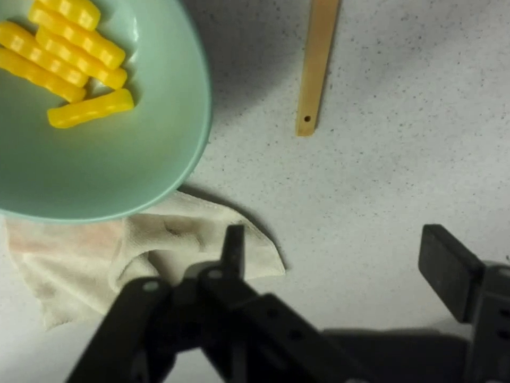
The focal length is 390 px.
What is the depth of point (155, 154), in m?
0.24
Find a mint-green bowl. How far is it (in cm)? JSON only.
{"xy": [154, 143], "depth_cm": 24.4}
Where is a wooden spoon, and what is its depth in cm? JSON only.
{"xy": [317, 59], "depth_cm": 26.1}
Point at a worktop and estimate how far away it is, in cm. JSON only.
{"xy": [393, 132], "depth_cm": 31.8}
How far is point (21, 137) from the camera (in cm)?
24.5
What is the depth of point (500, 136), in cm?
32.5
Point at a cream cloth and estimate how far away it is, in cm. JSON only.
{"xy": [75, 269], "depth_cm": 40.5}
